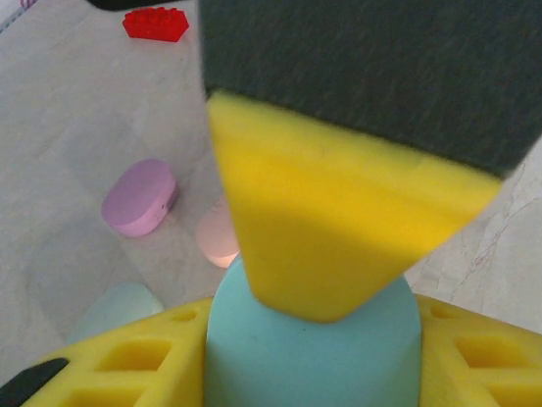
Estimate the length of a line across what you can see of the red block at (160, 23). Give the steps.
True size ≈ 7.2 cm
Opposite edges: (122, 21), (188, 26)
Size in the image = √((188 - 122)² + (26 - 21)²) = 66 px
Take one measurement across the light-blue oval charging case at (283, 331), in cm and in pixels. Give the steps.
True size ≈ 3.8 cm
Opposite edges: (208, 331), (420, 331)
Size in the image = 420 - 208 = 212 px
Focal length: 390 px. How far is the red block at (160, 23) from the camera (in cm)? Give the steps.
Distance = focal length · true size / size in the image = 390 · 7.2 / 66 = 42.5 cm
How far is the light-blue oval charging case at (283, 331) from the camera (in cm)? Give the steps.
Distance = focal length · true size / size in the image = 390 · 3.8 / 212 = 7.0 cm
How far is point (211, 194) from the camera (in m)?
0.301
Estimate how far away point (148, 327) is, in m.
0.071
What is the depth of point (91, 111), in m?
0.372
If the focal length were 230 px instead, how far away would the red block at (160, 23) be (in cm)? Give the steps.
Distance = focal length · true size / size in the image = 230 · 7.2 / 66 = 25.1 cm
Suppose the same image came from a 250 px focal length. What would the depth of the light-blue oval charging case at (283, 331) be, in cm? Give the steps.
Distance = focal length · true size / size in the image = 250 · 3.8 / 212 = 4.5 cm
